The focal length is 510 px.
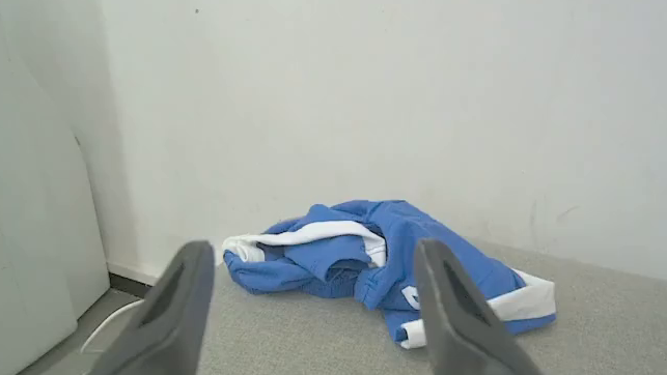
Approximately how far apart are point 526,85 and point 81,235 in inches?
34.21

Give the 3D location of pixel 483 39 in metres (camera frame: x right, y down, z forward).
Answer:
(0.184, -0.180, 0.635)

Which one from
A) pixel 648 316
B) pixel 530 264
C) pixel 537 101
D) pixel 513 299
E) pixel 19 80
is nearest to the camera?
pixel 513 299

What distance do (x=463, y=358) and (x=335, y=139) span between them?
0.70 meters

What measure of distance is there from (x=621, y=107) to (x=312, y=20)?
0.41 metres

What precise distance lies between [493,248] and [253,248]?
258mm

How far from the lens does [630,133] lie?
0.59m

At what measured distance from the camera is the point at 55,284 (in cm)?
92.5

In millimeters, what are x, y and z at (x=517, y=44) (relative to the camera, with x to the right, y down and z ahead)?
(220, -171, 619)

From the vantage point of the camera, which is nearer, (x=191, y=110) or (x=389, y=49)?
(x=389, y=49)

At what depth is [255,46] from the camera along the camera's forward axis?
778 mm

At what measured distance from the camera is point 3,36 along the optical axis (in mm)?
752

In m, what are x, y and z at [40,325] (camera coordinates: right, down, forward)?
(-0.534, 0.254, 0.910)

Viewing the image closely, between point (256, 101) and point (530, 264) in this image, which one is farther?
point (256, 101)

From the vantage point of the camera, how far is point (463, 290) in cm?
9.0

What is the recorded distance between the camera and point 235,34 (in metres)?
0.79

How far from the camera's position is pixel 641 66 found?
0.57 metres

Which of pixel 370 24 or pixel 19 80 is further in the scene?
pixel 19 80

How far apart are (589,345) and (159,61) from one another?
770mm

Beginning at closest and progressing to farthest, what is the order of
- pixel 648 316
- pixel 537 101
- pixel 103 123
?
pixel 648 316 → pixel 537 101 → pixel 103 123

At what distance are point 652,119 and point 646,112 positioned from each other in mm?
11

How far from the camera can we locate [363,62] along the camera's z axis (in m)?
0.71

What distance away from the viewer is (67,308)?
966 mm
